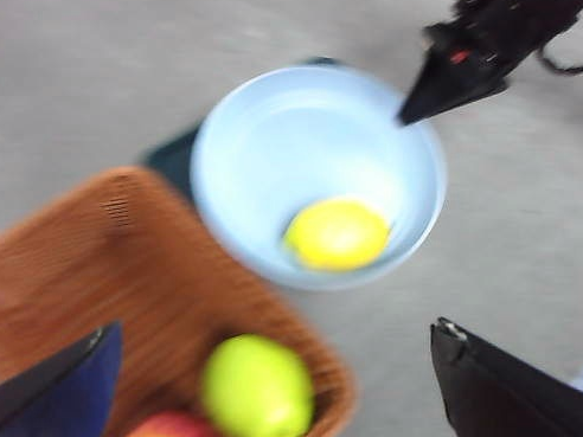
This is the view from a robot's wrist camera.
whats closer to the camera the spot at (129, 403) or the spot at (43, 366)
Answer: The spot at (43, 366)
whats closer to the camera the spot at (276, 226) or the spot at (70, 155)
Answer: The spot at (276, 226)
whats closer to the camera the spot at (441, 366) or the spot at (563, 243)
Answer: The spot at (441, 366)
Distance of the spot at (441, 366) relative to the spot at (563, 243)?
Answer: 47.2 cm
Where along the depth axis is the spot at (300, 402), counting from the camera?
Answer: 37.0 cm
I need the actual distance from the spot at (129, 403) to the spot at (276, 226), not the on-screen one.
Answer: 18.9 cm
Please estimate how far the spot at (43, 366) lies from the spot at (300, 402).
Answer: 29.0 cm
